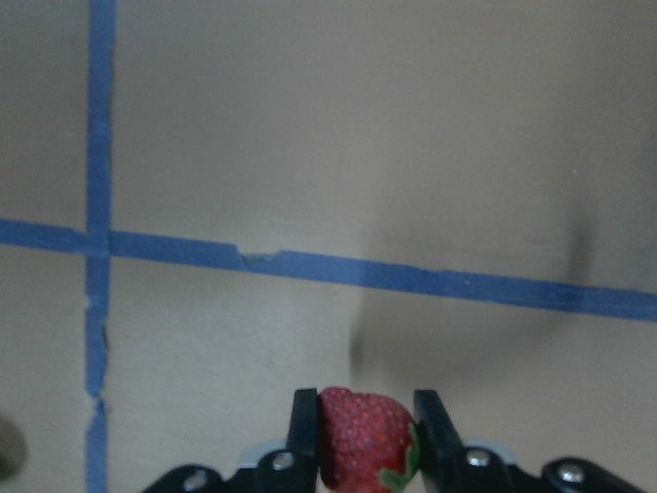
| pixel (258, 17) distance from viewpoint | 163 mm |
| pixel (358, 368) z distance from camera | 176 mm |
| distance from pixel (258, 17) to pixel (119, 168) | 74 mm |
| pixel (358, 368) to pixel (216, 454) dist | 67 mm |
